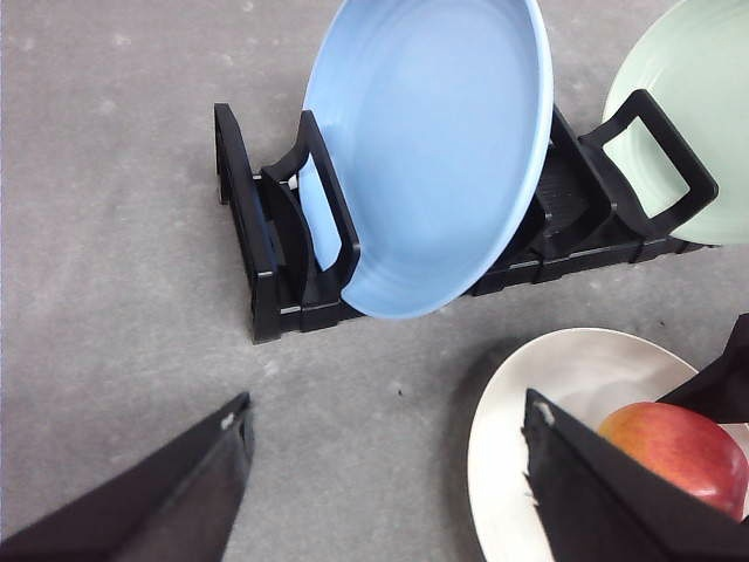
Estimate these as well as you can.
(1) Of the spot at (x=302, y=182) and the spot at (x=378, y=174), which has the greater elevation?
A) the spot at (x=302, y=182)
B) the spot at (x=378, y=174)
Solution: B) the spot at (x=378, y=174)
